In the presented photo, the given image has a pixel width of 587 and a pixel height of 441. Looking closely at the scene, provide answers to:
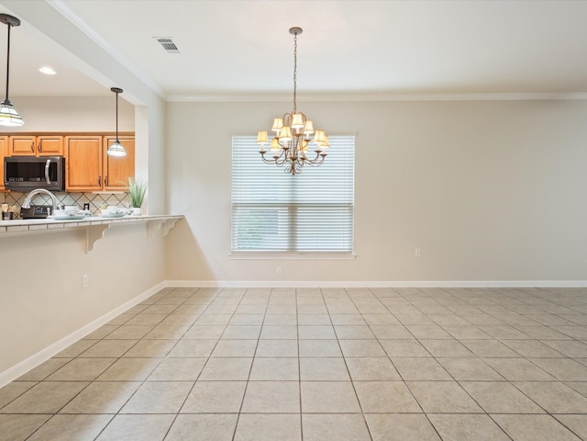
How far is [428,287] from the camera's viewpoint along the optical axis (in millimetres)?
4730

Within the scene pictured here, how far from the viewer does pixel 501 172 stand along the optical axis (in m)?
4.69

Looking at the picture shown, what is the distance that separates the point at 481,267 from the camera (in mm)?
4734

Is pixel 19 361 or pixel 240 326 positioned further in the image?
pixel 240 326

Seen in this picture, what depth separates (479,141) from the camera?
15.4 ft

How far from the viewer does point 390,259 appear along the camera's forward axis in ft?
15.5

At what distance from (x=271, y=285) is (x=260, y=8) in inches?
137

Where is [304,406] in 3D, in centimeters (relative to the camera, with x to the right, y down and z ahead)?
(7, 112, 188)

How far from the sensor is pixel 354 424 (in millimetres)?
1717

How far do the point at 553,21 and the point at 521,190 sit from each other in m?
2.52

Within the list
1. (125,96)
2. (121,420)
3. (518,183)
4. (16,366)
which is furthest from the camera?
(518,183)

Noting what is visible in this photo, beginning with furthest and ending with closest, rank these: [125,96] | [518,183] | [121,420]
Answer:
[518,183] > [125,96] > [121,420]

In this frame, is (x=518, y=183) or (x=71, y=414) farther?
(x=518, y=183)

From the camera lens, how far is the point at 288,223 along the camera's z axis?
15.6 ft

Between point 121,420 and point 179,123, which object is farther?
point 179,123

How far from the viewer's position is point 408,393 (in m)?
2.01

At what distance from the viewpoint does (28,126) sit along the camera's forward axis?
4.61 meters

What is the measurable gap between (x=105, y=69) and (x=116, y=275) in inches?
86.2

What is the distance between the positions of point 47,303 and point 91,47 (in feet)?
7.87

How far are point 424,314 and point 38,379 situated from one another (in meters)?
3.54

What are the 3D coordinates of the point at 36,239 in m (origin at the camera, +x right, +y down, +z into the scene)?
(-1.95, 0.14, 2.37)

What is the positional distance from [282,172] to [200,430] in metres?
3.59

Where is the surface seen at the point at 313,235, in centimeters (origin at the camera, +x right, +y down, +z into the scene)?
(30, 23, 477)
